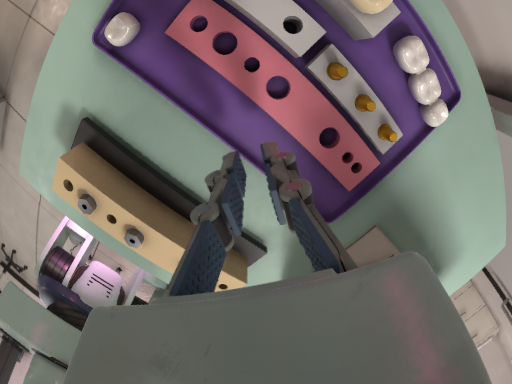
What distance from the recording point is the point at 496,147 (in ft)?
0.736

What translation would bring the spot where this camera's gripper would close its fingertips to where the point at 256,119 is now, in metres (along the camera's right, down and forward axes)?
(0.002, -0.054, 0.046)

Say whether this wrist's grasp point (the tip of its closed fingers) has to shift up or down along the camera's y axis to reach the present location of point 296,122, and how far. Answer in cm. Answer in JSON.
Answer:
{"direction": "up", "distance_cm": 5.0}

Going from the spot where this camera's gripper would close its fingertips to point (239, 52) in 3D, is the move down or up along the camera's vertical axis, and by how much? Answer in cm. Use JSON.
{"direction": "up", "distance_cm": 10.4}

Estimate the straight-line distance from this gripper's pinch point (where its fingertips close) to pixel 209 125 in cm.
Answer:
7.8

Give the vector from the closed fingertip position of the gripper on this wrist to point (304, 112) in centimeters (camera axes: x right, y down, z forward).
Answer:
(4.6, -5.8, 3.3)

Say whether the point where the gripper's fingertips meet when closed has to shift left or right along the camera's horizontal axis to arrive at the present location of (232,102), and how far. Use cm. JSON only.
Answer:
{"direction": "left", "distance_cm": 2.0}

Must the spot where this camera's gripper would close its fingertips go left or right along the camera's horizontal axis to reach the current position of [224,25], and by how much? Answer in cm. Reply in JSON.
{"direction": "left", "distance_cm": 2.5}

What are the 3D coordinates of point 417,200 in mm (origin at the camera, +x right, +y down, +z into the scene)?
(226, 12, 272)

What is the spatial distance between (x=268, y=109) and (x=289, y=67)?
43mm

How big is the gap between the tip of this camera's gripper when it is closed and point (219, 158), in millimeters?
81

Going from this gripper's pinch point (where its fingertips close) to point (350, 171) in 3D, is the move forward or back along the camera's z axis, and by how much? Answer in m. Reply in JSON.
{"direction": "forward", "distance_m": 0.065}

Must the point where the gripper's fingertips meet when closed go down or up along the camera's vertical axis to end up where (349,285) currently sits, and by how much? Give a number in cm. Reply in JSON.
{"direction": "down", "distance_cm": 3.4}

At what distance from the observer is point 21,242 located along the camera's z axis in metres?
1.534

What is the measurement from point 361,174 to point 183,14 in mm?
238

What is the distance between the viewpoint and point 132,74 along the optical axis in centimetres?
19.0

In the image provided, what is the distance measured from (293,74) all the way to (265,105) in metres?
0.038

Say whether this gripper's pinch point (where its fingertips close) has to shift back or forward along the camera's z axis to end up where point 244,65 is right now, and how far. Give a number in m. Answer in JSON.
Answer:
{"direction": "forward", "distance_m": 0.019}

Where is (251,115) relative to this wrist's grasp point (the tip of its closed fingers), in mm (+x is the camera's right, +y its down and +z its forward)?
(-2, -58, 43)

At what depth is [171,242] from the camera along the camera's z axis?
0.732ft
